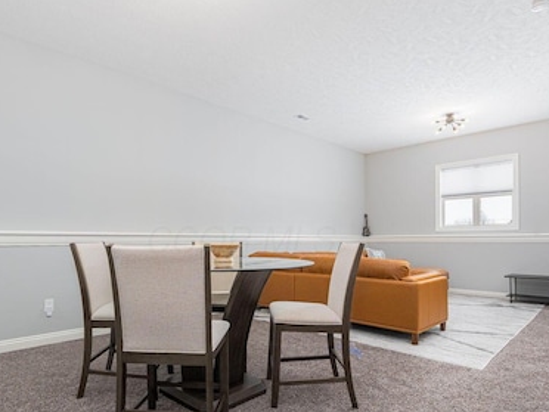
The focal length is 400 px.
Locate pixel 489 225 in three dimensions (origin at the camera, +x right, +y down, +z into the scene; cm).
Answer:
(348, 35, 683)

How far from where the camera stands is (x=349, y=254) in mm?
2347

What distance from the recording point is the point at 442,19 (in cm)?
345

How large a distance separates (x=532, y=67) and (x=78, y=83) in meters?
4.55

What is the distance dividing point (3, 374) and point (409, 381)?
272 centimetres

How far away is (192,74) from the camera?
4.34 meters

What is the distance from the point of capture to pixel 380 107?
5533 millimetres

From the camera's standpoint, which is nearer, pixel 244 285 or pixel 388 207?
pixel 244 285

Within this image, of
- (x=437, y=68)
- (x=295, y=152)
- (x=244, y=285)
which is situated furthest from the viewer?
(x=295, y=152)

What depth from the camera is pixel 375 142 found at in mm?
7399

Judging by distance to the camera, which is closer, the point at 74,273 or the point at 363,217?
the point at 74,273

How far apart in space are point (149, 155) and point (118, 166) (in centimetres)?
41

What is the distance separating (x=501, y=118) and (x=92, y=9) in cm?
565

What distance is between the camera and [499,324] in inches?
175

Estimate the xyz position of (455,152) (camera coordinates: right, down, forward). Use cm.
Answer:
(305, -87, 718)

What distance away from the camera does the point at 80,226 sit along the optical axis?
3.67 metres

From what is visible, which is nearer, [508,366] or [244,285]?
[244,285]

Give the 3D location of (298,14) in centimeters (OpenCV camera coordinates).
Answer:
(17, -150, 329)

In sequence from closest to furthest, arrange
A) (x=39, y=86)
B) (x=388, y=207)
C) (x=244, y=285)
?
(x=244, y=285) < (x=39, y=86) < (x=388, y=207)

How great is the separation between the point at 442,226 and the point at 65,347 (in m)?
6.30

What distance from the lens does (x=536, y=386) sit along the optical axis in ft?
8.36

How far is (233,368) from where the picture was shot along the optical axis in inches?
88.3

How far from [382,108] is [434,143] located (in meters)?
2.27
